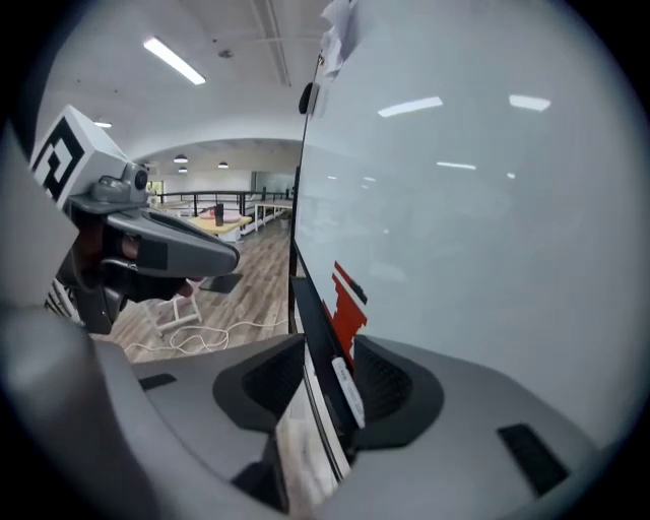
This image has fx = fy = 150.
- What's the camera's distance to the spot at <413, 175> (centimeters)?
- Maybe 9.9 cm.
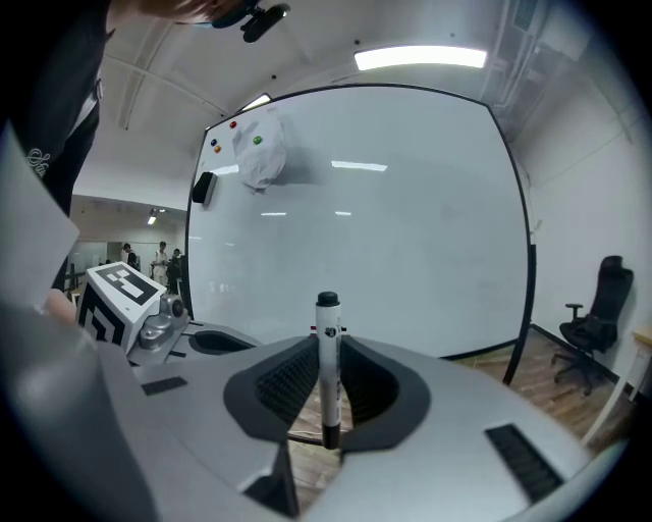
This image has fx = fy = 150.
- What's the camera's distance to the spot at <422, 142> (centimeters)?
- Maybe 33.7 cm.
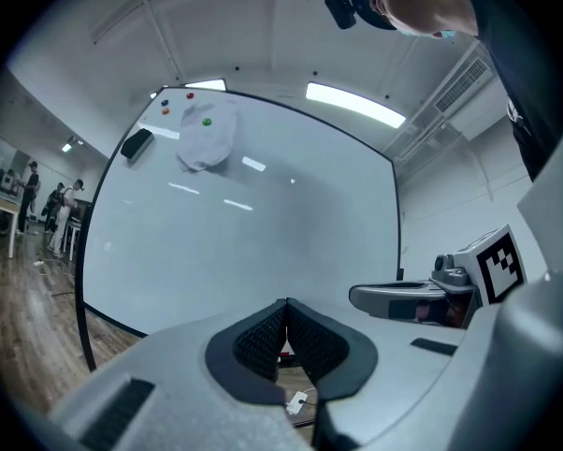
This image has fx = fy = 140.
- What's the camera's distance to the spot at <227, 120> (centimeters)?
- Maybe 39.6 cm.
